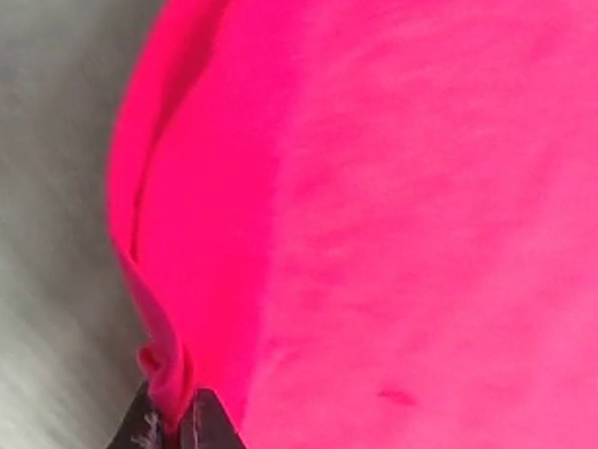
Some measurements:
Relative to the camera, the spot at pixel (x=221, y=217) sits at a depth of 20.1 cm.
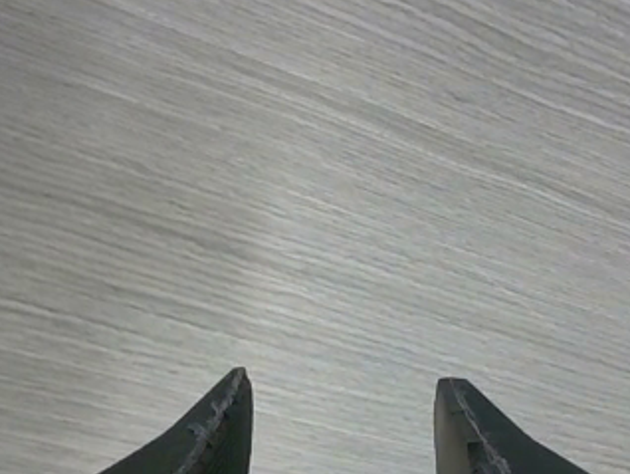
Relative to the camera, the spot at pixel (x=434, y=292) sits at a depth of 31.6 cm.
